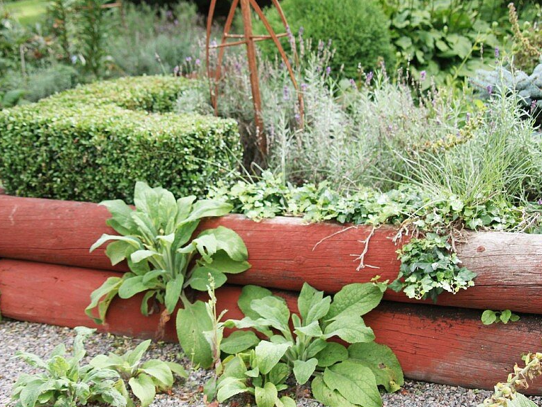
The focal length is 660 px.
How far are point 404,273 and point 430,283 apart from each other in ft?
0.42

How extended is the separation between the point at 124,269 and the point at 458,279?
1683 mm

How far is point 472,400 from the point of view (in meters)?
2.73

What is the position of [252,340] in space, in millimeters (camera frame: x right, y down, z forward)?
(-85, 617, 2975)

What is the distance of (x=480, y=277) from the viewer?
2681 mm

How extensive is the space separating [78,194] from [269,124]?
1.27 m

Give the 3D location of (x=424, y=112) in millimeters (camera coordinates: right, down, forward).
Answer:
(849, -502, 3637)

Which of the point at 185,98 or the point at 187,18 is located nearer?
the point at 185,98

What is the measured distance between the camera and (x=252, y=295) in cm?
311

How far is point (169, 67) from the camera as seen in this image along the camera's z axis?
7.18m

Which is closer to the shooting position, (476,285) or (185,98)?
(476,285)

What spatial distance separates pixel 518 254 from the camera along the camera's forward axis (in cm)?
264

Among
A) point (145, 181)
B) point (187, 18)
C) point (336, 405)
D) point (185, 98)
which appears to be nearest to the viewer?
point (336, 405)

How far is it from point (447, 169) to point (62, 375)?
6.33 feet

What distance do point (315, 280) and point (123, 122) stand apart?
4.79ft

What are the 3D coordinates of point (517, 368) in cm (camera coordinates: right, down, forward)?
(82, 55, 223)

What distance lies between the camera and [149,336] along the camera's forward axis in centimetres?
335

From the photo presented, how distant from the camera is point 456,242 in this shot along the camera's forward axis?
278 cm

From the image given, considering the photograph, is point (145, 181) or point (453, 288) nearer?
point (453, 288)

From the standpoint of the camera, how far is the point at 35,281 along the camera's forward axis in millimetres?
3545

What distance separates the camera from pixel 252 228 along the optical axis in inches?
123

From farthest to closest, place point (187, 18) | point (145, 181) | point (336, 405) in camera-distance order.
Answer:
1. point (187, 18)
2. point (145, 181)
3. point (336, 405)

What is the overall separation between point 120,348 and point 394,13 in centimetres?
413
